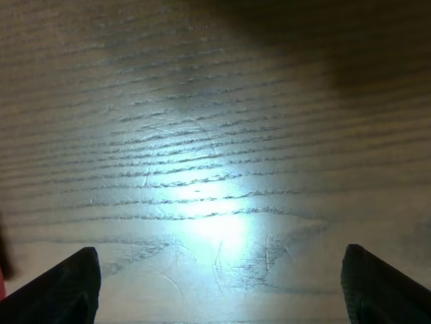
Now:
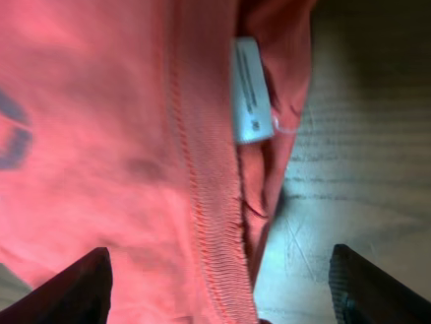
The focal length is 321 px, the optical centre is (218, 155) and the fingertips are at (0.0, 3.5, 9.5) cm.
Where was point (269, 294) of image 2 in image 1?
[206, 308]
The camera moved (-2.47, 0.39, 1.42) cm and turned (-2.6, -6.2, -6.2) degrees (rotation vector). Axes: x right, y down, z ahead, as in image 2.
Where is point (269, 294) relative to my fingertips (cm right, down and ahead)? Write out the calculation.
Same point in image 1: (206, 308)
Lens distortion: small
Without the rotation = (206, 308) rotated by (2.6, 6.2, 6.2) degrees = (225, 290)
Shift in x = 225 - 269 = -44 px
Pixels from centre = 225 - 218 = 7 px
Depth = (focal length * move right - pixels from centre * move ahead) / shift = (321 * (-2.47) - 7 * 1.42) / (-44) = (-792.87 - 9.94) / (-44) = -802.81 / (-44) = 18.2 cm
Right of the camera = (x - centre x) * depth / focal length = (269 - 218) * 18.2 / 321 = 2.9 cm
Down from the camera = (y - centre y) * depth / focal length = (294 - 155) * 18.2 / 321 = 7.9 cm
From the fingertips = (right, down, depth) - fingertips = (2.9, 7.9, 18.2) - (0.0, 3.5, 9.5) = (2.9, 4.4, 8.7) cm
Between the fingers? no
